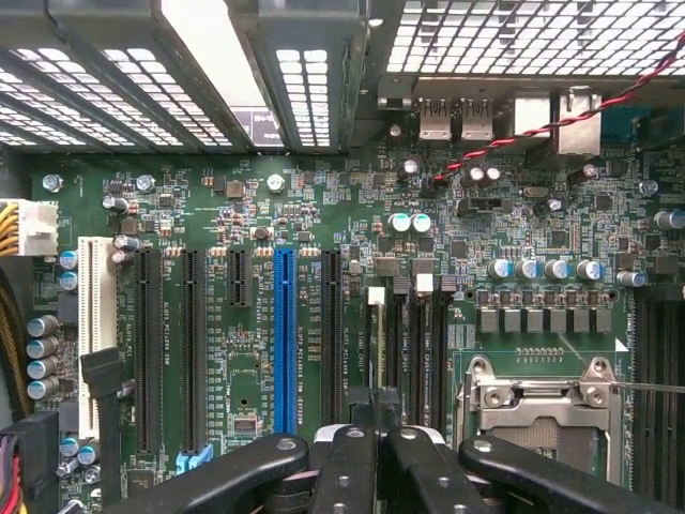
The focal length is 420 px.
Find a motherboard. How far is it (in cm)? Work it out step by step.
Location: (260, 286)
Opposite edges: (52, 334), (633, 307)
Size in the image = sqrt((633 - 52)^2 + (334 - 307)^2) = 582 px
Real size: about 26.6 cm
Distance from the camera = focal length * real size / size in the image = 420 * 26.6 / 582 = 19.2 cm
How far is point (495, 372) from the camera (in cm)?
19.2
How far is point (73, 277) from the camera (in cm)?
18.1
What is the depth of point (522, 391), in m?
0.190
